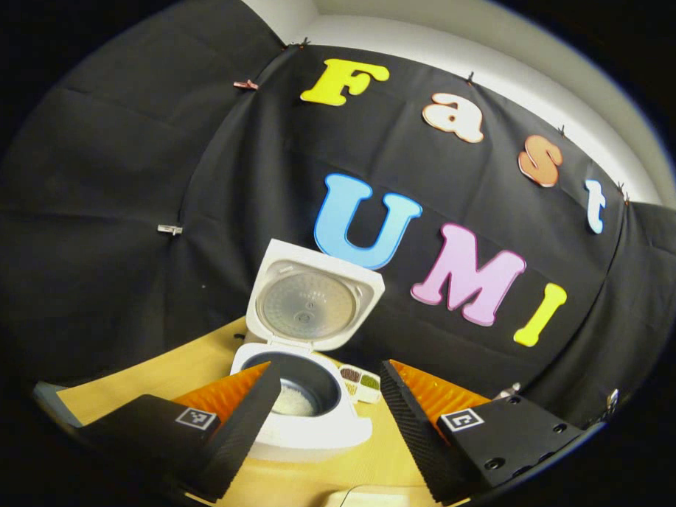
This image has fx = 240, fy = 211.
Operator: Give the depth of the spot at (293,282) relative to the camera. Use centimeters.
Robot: about 41.7 cm
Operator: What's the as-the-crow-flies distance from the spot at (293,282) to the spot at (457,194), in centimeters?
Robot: about 61.7 cm
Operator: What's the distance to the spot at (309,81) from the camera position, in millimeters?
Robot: about 704 mm
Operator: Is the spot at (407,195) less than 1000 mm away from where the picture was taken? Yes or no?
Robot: yes
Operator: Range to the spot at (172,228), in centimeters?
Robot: about 73.6 cm
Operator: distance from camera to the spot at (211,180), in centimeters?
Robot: about 77.4 cm
